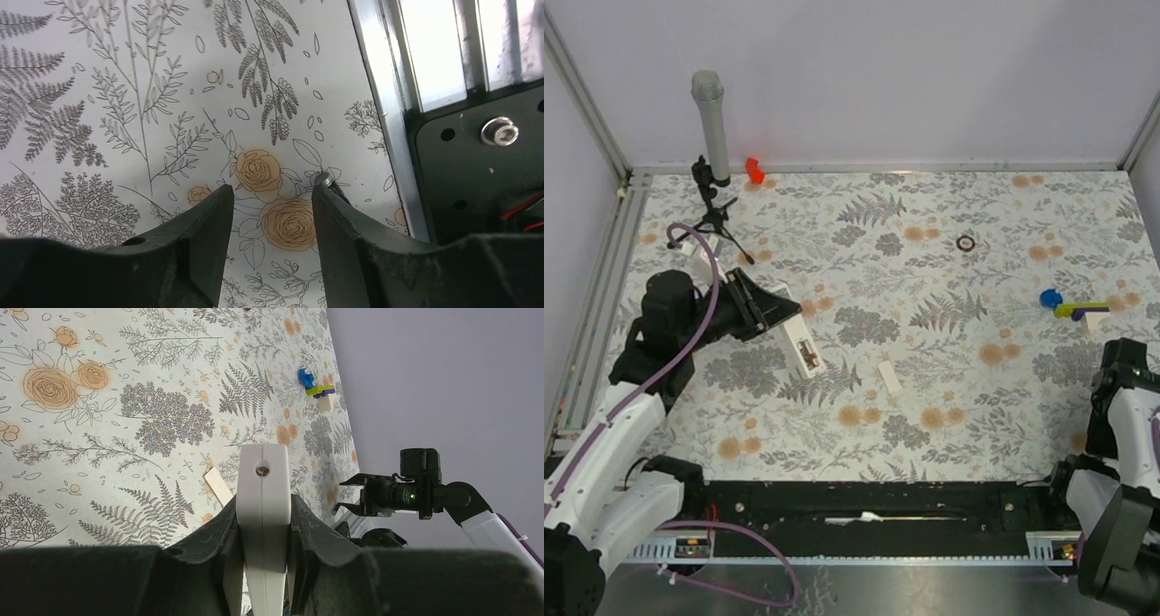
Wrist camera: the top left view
Aligning the TCP with the metal rail near 384,109 requires a shift to the right.
To be level with the metal rail near 384,109, the gripper must still advance 26 mm.
